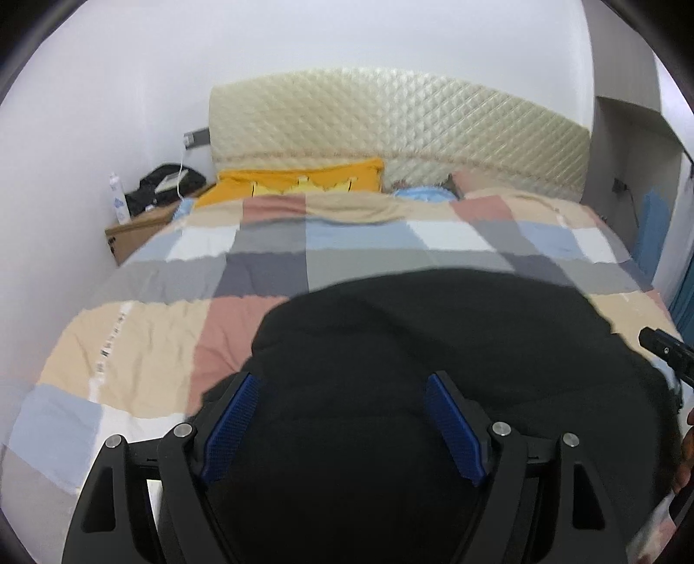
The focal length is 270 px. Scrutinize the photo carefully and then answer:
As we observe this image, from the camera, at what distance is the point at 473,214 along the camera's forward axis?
0.71 meters

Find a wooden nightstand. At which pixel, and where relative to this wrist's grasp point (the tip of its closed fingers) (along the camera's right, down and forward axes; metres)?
(135,234), offset (-0.828, -0.308, 0.664)

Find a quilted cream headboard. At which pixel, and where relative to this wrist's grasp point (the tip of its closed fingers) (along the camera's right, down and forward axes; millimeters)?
[391, 126], offset (177, -700, 701)

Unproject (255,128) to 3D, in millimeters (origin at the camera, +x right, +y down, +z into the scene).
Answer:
(-347, -686, 843)

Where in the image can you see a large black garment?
(434, 347)

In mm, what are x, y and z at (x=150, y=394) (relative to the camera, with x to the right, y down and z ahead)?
(-251, 118, 266)

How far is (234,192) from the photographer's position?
75.2 centimetres

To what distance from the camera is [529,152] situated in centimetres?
79.3

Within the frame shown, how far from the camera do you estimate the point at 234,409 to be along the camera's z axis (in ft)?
0.28

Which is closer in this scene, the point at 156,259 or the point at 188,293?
the point at 188,293

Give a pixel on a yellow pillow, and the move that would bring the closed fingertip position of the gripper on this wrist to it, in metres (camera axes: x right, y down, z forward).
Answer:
(299,182), offset (-0.138, -0.416, 0.644)

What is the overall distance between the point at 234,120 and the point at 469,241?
0.97 m

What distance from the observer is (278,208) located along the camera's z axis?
2.206 feet

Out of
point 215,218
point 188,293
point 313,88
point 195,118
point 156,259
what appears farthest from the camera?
point 195,118

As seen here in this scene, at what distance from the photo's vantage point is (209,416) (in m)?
0.08

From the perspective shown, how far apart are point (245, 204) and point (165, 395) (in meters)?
0.58

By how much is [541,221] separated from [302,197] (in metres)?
0.75

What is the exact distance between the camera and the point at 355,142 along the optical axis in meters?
0.88

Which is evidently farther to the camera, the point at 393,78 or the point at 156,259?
the point at 393,78

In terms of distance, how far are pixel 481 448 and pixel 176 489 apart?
0.275 ft

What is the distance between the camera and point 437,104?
76.2 cm
